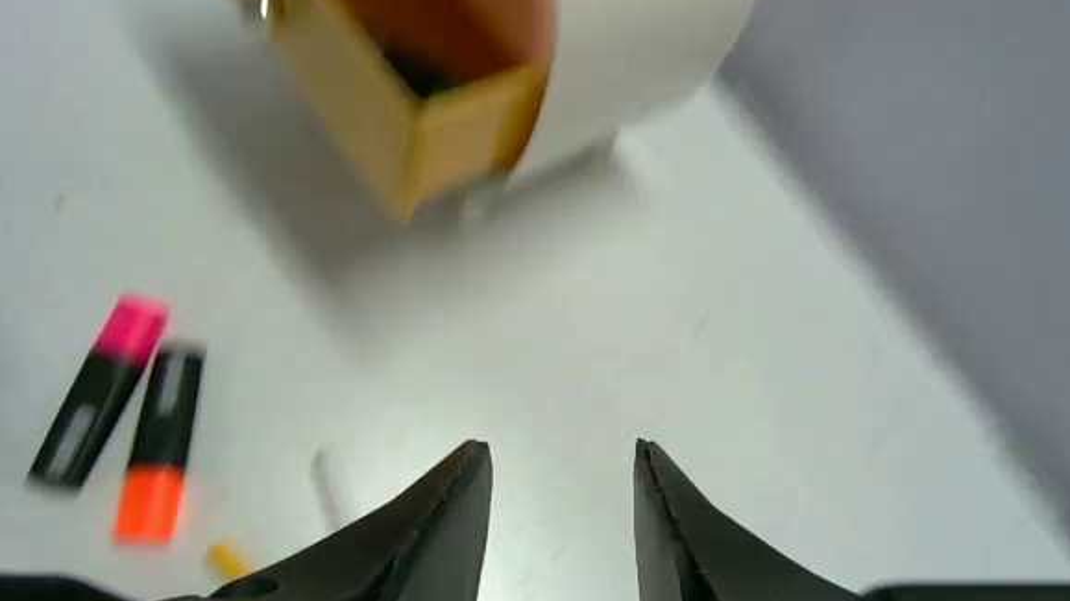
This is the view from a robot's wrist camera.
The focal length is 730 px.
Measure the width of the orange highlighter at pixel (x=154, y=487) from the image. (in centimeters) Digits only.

2.8

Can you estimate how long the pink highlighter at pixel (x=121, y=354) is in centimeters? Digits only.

10.7

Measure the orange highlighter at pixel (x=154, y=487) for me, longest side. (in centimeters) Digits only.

10.6

